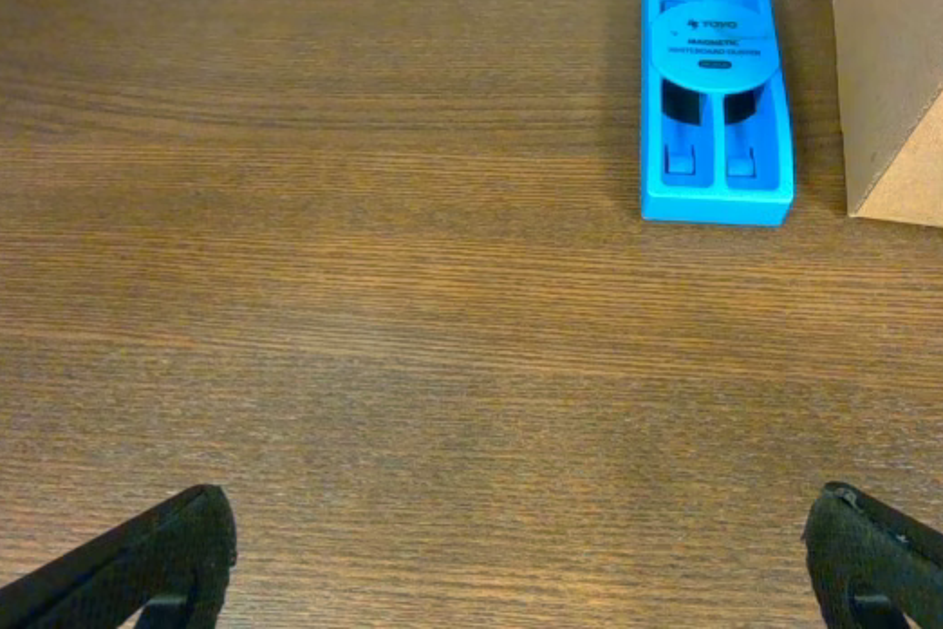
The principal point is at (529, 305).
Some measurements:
Give three numbers, x, y, z, in centimetres: the position of the blue whiteboard duster relative to the camera, with axes x right, y down, z forward. (7.2, -7.3, 22.2)
